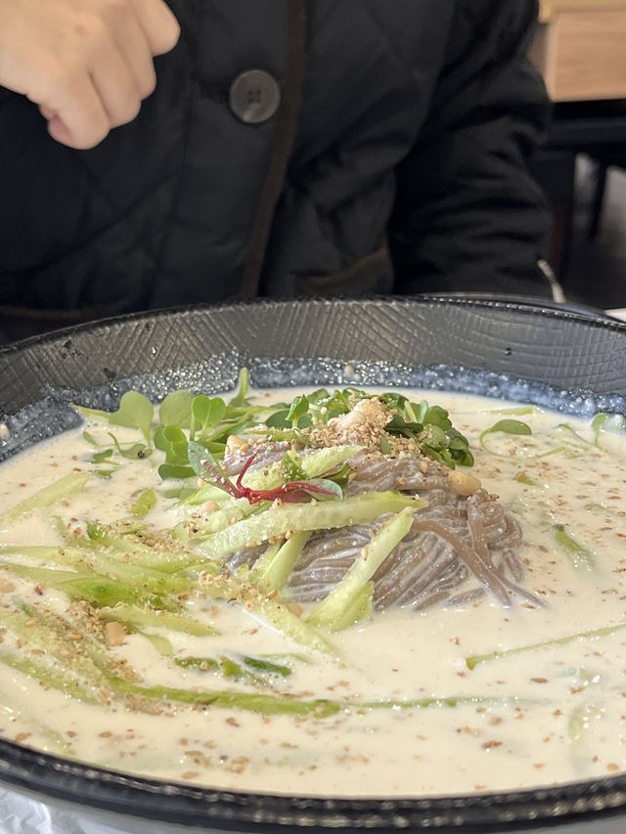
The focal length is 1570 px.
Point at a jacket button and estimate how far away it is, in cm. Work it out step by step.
Position in the image: (254, 96)
Edges: (248, 123), (260, 69)
Apparent span = sqrt((260 - 248)^2 + (123 - 69)^2) = 55 px
Real span ≈ 2.4 cm
Distance = focal length * real span / apparent span = 1570 * 2.4 / 55 = 68.5 cm
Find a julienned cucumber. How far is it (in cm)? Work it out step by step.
Position in the image: (305, 519)
Edges: (198, 548), (423, 502)
Apparent span = sqrt((423 - 198)^2 + (548 - 502)^2) = 230 px
Real span ≈ 6.6 cm
Distance = focal length * real span / apparent span = 1570 * 6.6 / 230 = 45.1 cm
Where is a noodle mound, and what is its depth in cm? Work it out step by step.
Position in the image: (429, 549)
Edges: (227, 467), (517, 555)
Apparent span = sqrt((517 - 227)^2 + (555 - 467)^2) = 303 px
Real span ≈ 8.8 cm
Distance = focal length * real span / apparent span = 1570 * 8.8 / 303 = 45.6 cm
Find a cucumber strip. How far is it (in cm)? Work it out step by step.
Position in the image: (284, 703)
Edges: (113, 688), (492, 700)
Apparent span = sqrt((492 - 113)^2 + (700 - 688)^2) = 379 px
Real span ≈ 9.7 cm
Distance = focal length * real span / apparent span = 1570 * 9.7 / 379 = 40.2 cm
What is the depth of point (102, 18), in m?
0.615
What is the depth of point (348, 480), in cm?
46.4
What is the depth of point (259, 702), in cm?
40.2
